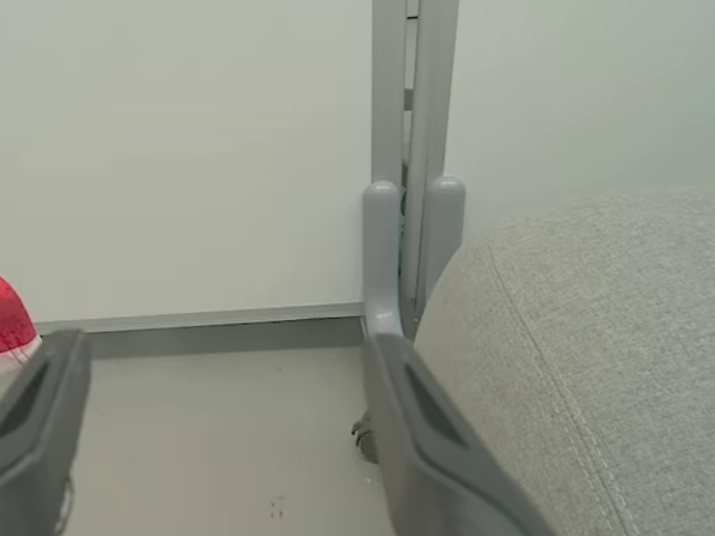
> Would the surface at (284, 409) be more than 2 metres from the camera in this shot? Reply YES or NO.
NO
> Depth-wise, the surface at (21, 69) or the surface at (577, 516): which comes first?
It looks like the surface at (577, 516) is nearer.
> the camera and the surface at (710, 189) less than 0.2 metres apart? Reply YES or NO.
NO
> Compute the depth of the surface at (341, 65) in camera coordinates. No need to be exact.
About 0.72 metres from the camera.
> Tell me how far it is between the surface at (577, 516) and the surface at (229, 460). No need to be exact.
Best guess: 0.50 metres.
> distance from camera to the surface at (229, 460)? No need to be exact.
0.74 metres from the camera.
